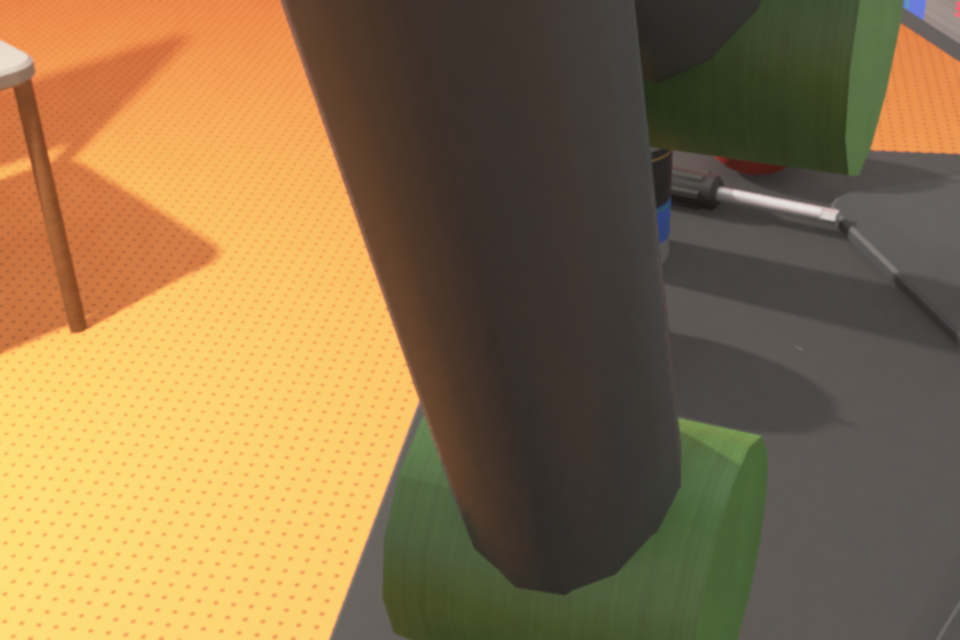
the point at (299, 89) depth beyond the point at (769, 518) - 243.4 centimeters
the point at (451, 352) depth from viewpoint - 33.2 centimeters
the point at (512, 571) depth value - 41.4 centimeters
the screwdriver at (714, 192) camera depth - 87.7 centimeters
